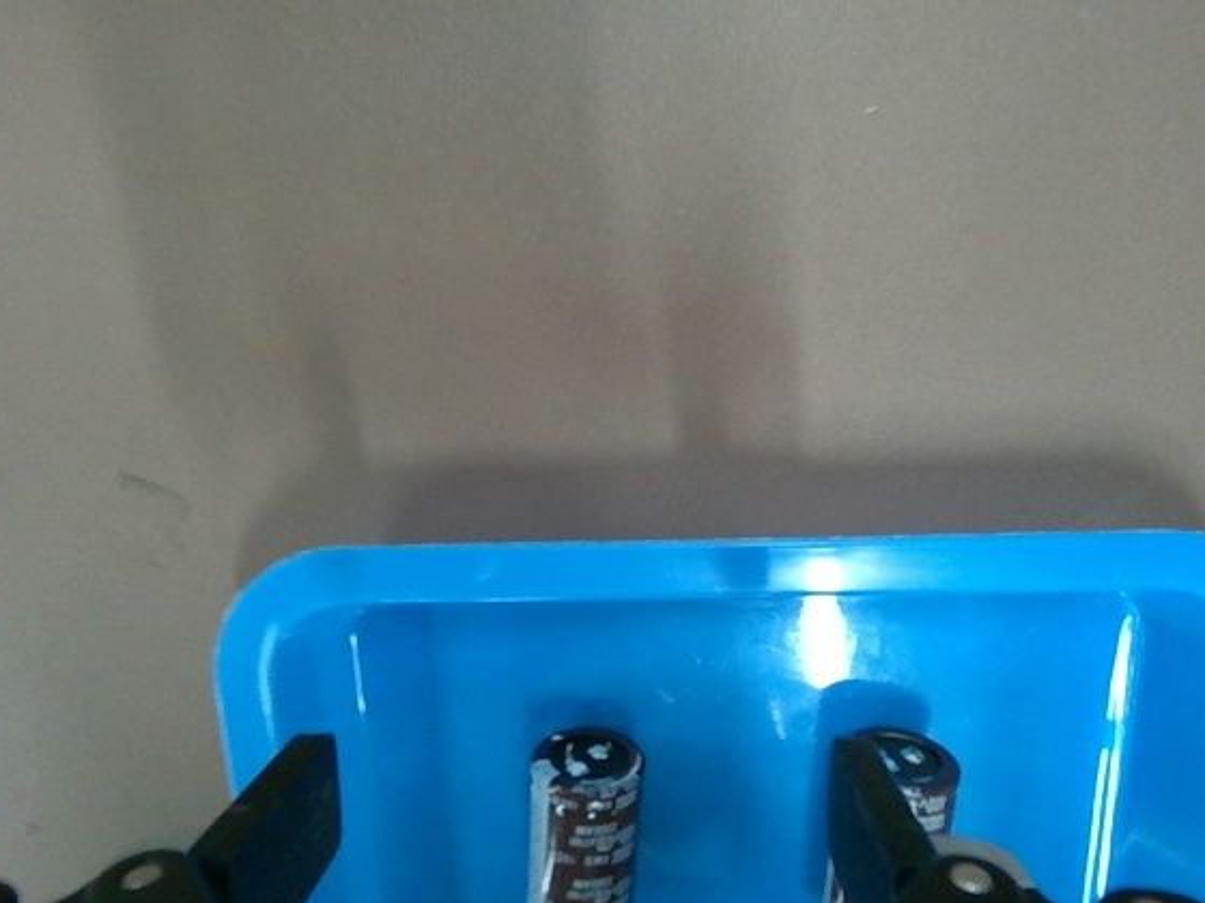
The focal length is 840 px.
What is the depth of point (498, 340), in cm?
21.3
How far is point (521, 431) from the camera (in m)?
0.22
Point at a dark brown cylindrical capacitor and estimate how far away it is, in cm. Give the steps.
Location: (588, 770)
Endpoints: (532, 831), (635, 834)
Size in the image = √((635 − 532)² + (834 − 831)²) = 103 px
Physical size ≈ 2.7 cm
Depth = focal length × physical size ÷ size in the image = 840 × 2.7 ÷ 103 = 22.0 cm
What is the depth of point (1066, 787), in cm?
23.6
